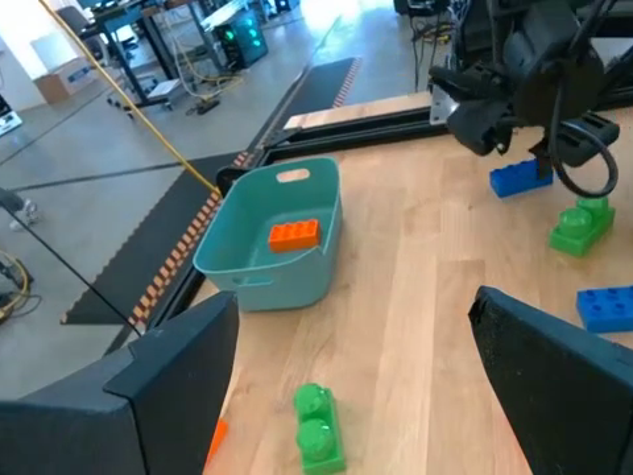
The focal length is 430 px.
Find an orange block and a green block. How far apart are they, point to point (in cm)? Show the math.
Orange block: at (293, 236), depth ≈ 55.0 cm
Green block: at (319, 436), depth ≈ 31.8 cm
Offset across the image ≈ 15.5 cm
Depth offset = 55.0 − 31.8 = 23.2 cm
Distance = √(offset across the image² + depth offset²) = √(15.5² + 23.2²) = 27.9 cm
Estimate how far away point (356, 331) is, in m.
0.43
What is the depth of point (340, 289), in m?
0.48
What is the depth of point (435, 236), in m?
0.50
